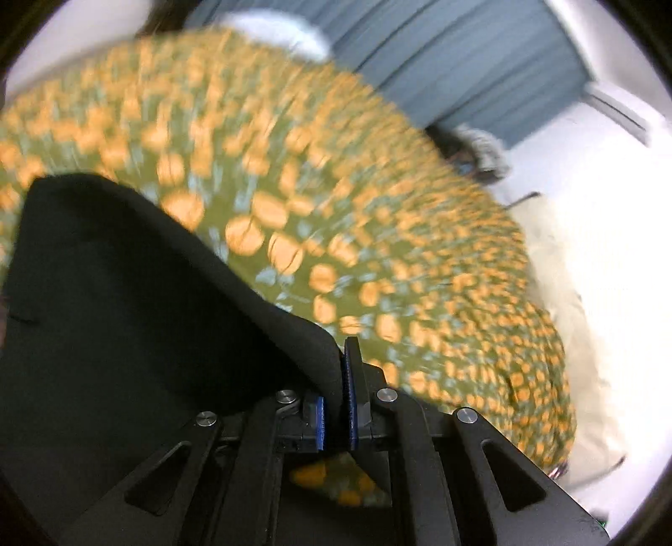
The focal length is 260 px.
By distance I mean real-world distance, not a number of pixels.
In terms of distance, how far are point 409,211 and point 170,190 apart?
1.812ft

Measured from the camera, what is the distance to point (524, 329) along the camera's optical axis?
738 mm

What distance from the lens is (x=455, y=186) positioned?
1.161 metres

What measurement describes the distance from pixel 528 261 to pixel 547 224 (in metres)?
0.301

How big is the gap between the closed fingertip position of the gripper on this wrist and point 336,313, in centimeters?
18.2

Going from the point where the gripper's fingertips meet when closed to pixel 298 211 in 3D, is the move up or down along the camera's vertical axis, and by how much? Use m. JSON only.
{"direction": "up", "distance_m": 0.122}

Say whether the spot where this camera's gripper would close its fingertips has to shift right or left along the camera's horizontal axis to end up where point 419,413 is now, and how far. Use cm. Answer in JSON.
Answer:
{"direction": "right", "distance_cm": 2.7}

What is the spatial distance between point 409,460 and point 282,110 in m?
0.569

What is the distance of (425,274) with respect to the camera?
1.730 feet

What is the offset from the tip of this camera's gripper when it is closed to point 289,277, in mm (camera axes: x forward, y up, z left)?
(153, 35, 47)

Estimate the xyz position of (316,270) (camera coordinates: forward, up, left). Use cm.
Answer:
(31.0, 0.9, 1.9)

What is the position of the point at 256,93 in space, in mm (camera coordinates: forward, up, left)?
(421, 381, 157)

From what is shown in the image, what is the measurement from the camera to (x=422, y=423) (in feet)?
0.210

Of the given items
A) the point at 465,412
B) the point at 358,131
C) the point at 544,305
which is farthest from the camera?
the point at 544,305

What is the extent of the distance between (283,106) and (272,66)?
0.256 metres

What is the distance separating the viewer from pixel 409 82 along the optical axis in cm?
147.1

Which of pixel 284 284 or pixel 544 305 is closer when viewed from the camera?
pixel 284 284

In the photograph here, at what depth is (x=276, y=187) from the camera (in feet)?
1.084

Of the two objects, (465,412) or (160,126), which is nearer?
(465,412)

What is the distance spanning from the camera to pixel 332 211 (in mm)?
389

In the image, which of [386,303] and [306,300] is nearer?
[306,300]

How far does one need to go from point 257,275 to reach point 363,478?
0.254 meters

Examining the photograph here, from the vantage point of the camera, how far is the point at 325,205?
38.5cm

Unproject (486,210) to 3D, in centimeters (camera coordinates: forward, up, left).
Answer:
(113.5, 34.8, -79.0)

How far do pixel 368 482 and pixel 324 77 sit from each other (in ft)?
3.653

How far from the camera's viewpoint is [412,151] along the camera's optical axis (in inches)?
36.57

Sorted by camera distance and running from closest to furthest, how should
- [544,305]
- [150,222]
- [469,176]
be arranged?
[150,222], [544,305], [469,176]
